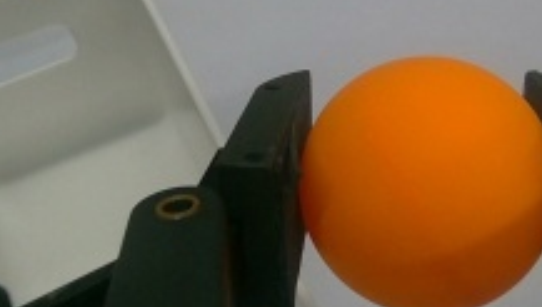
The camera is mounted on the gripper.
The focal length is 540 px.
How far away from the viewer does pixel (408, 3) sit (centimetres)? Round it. Its depth is about 31 centimetres.
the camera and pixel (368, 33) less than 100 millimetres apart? No.
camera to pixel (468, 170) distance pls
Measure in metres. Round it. I'd estimate 0.08 metres.
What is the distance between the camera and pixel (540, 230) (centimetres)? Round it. 8 centimetres, roughly.
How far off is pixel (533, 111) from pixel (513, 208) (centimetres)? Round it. About 2 centimetres.
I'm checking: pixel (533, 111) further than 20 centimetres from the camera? No.
